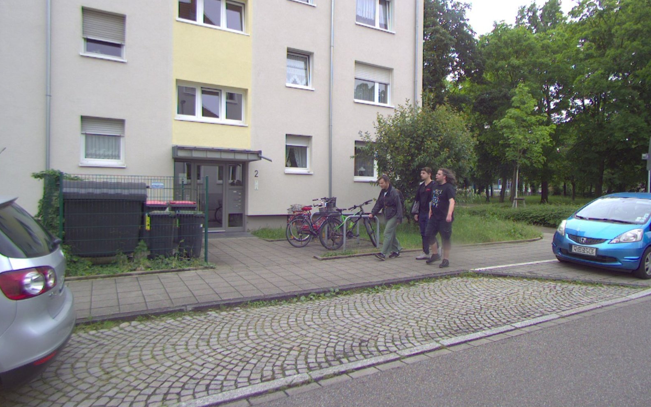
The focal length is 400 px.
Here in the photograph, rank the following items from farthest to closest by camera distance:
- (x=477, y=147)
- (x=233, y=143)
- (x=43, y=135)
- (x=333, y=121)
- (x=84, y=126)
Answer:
(x=477, y=147), (x=333, y=121), (x=233, y=143), (x=84, y=126), (x=43, y=135)

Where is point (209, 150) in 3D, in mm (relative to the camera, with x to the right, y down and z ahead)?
(-3188, -1402, 11234)

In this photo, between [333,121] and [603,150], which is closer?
[333,121]

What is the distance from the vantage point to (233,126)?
493 inches

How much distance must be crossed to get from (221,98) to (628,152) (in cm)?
2803

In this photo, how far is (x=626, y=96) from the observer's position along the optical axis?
22.7m

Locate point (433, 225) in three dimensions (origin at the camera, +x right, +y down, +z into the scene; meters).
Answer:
(2.10, 0.41, 7.85)

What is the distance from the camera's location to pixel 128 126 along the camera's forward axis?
1116cm

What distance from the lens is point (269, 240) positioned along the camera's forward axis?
1065 centimetres

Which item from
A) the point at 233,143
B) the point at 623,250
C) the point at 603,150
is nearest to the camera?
the point at 623,250

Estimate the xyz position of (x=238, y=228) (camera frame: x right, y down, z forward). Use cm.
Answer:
(-275, 75, 1303)

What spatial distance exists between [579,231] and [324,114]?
874 centimetres

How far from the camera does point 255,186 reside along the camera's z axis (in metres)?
12.9

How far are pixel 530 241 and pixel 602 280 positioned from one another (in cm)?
401

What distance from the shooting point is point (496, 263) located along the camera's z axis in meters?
7.89

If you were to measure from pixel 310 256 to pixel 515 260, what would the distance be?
4219 millimetres

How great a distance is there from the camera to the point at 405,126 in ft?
37.1

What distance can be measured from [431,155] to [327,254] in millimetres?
4468

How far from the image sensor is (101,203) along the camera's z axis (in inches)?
265

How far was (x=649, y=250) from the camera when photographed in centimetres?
735

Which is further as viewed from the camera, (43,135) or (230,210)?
(230,210)

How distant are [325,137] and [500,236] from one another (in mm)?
6460

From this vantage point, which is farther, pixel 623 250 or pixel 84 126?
pixel 84 126
